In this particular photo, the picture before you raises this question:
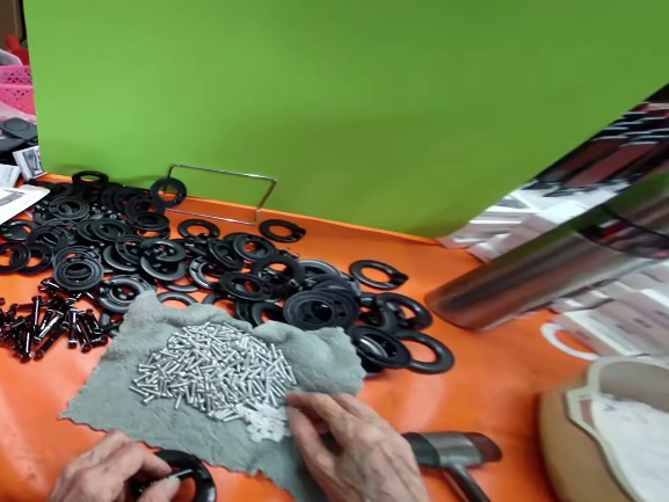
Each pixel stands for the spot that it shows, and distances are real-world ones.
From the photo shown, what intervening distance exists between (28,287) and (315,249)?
38.3 cm

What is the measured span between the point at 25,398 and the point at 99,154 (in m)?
0.458

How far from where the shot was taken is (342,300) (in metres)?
0.468

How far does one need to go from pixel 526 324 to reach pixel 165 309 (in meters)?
0.430

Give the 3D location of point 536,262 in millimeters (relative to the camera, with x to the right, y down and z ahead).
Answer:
(158, 14, 519)

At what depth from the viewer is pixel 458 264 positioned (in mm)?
685

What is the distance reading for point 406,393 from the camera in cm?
45.2

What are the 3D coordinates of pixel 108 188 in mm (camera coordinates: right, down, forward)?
(-276, -124, 472)

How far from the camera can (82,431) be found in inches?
9.95

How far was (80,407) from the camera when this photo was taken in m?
0.263

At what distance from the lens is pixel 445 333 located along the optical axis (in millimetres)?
562

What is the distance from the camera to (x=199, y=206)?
1.825ft

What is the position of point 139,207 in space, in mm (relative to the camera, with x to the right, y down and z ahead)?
(-241, -89, 505)

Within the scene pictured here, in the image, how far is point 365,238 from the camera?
2.118ft

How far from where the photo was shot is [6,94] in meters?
0.505
